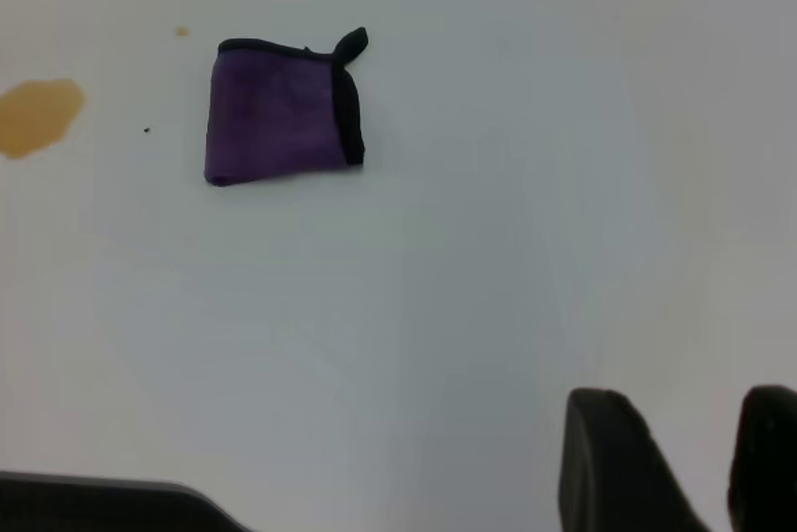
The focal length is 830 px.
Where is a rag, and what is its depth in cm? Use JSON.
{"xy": [279, 117], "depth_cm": 57.1}
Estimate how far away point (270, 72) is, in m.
0.591
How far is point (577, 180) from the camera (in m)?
0.563
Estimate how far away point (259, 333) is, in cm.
50.6
